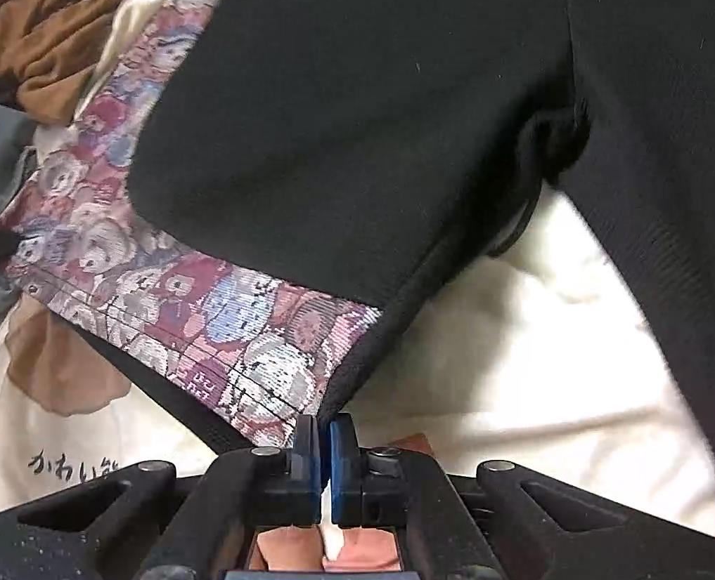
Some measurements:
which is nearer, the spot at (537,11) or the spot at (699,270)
The spot at (699,270), I think.

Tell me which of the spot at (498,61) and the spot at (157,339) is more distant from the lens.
the spot at (157,339)

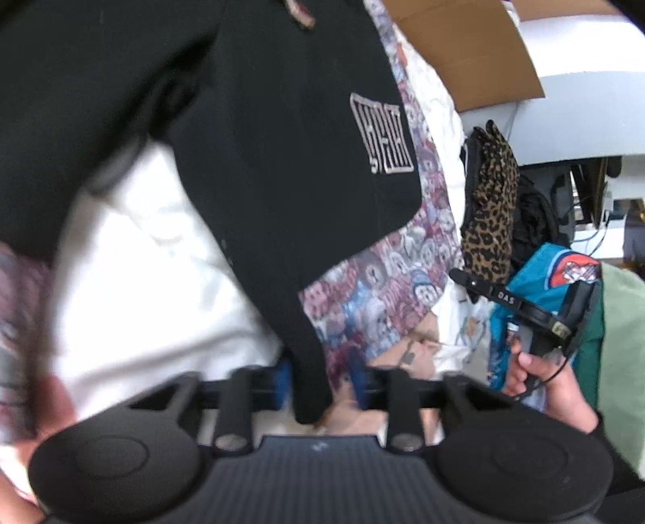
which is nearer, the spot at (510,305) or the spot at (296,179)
The spot at (296,179), I think.

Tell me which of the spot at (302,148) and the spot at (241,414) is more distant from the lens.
the spot at (302,148)

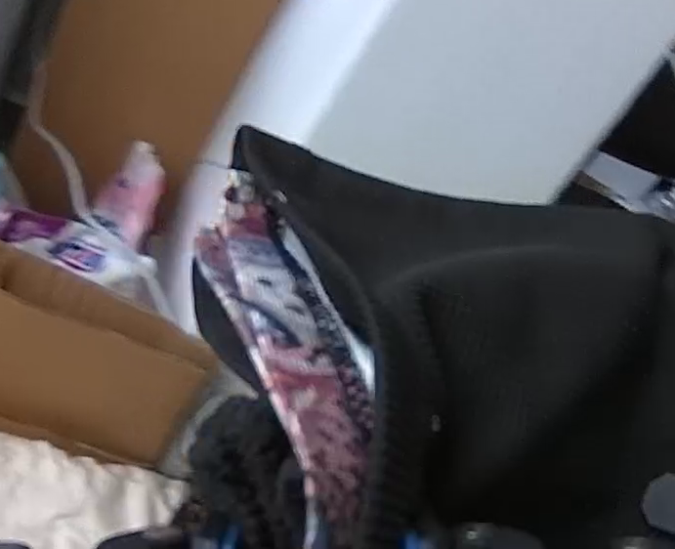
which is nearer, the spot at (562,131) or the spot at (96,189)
The spot at (562,131), I think.

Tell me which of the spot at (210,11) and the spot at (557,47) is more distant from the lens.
the spot at (210,11)

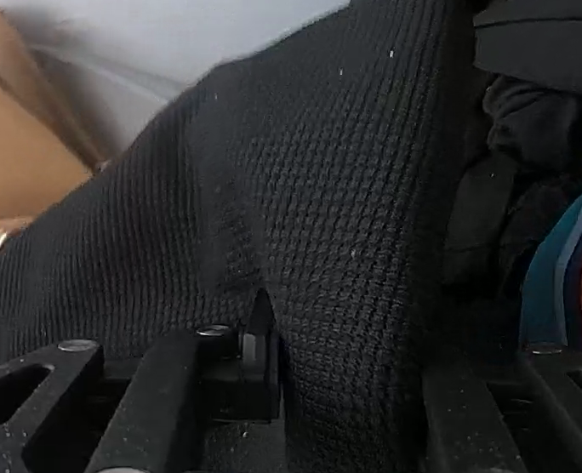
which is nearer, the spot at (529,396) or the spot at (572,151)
The spot at (529,396), I think.

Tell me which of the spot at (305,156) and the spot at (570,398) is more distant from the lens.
the spot at (305,156)

